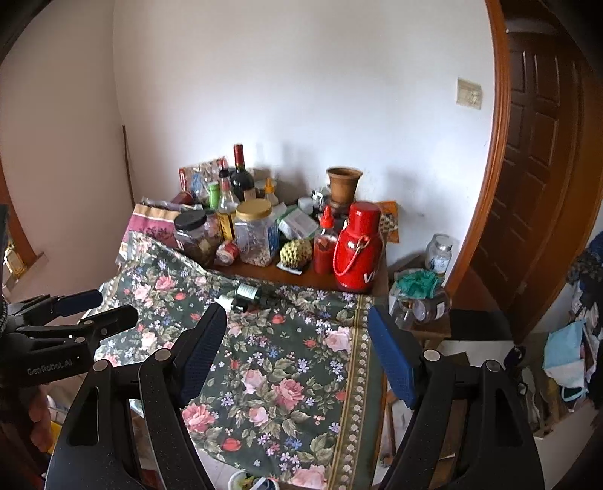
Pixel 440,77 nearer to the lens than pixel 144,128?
Yes.
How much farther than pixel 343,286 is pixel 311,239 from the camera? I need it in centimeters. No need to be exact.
13 cm.
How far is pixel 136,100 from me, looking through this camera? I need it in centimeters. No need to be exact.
70 cm.
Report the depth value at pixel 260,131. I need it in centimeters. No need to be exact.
71 cm.
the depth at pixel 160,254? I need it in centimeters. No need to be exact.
58 cm.
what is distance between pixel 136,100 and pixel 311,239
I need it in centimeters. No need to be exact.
100 cm.
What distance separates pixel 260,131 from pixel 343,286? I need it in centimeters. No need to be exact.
56 cm.
